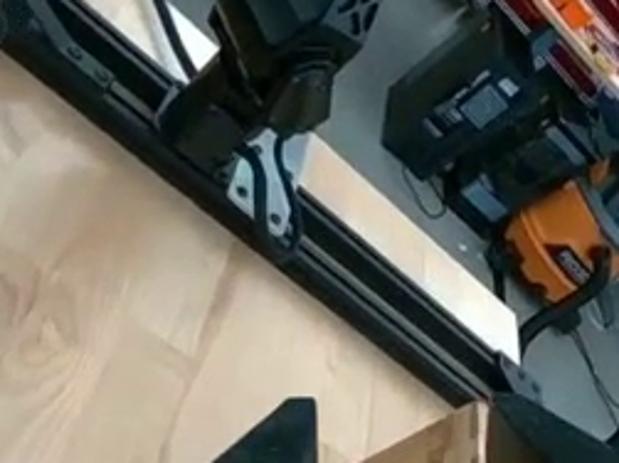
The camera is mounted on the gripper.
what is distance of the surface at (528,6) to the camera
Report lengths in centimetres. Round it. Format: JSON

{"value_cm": 283}

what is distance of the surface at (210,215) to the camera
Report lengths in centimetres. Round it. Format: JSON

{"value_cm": 54}

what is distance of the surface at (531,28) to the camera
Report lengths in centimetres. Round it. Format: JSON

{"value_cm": 304}

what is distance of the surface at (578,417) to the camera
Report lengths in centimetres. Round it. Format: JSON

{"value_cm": 279}

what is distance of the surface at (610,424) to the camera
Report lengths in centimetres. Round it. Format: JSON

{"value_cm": 297}

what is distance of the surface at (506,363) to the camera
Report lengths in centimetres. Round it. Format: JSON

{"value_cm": 68}

